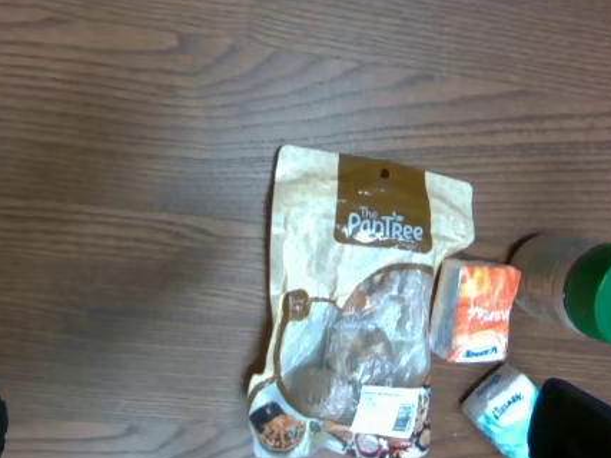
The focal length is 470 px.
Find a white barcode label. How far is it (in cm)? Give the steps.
Position in the image: (387, 408)
Edges: (382, 435), (388, 387)
Size in the image = √((388 - 382)² + (435 - 387)²) = 48 px
Physical size ≈ 3.6 cm
Depth = focal length · physical size / size in the image = 470 · 3.6 / 48 = 35.2 cm
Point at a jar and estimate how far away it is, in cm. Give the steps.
Position in the image: (605, 288)
Edges: (587, 335), (607, 243)
Size in the image = √((607 - 587)² + (335 - 243)²) = 94 px
Physical size ≈ 6.2 cm
Depth = focal length · physical size / size in the image = 470 · 6.2 / 94 = 31.0 cm
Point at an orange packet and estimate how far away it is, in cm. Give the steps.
Position in the image: (478, 285)
Edges: (464, 362), (481, 262)
Size in the image = √((481 - 464)² + (362 - 262)²) = 101 px
Physical size ≈ 7.5 cm
Depth = focal length · physical size / size in the image = 470 · 7.5 / 101 = 34.9 cm
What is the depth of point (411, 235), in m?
0.322
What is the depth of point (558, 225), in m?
0.367
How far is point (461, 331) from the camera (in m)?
0.337
